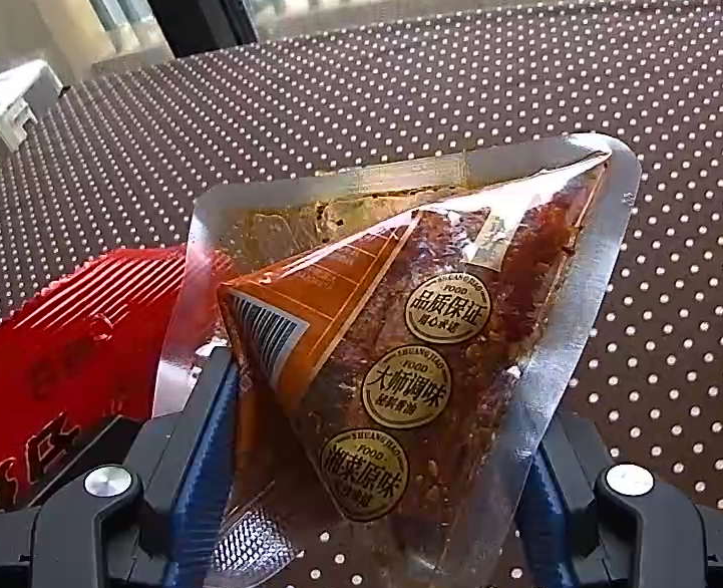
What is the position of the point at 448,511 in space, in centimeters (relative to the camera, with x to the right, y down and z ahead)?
(1.5, 3.8, 10.2)

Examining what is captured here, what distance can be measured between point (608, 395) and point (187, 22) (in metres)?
0.652

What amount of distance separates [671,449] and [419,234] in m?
0.175

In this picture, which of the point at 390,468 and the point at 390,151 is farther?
the point at 390,151

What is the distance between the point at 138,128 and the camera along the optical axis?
1.637 ft

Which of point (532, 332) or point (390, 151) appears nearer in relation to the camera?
point (532, 332)

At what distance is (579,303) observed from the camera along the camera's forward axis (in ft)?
0.328

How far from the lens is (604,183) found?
105 mm

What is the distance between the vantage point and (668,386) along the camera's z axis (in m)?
0.237

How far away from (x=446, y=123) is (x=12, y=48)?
8.061 ft

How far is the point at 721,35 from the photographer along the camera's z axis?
36.6 cm

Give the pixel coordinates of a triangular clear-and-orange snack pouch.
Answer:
(409, 319)

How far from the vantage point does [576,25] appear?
0.420 metres

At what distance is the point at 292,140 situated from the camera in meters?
0.420

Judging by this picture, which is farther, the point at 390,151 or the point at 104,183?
the point at 104,183

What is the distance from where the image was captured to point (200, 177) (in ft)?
1.396

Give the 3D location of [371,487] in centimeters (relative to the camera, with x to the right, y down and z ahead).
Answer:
(0.2, 3.4, 10.5)

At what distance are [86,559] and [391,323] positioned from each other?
0.062 m
